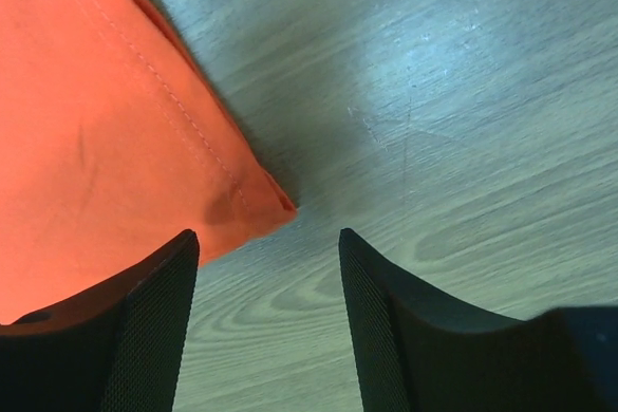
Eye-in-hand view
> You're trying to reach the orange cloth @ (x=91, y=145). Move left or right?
My answer: left.
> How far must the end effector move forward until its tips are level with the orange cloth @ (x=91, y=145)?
Estimated 2.6 centimeters.
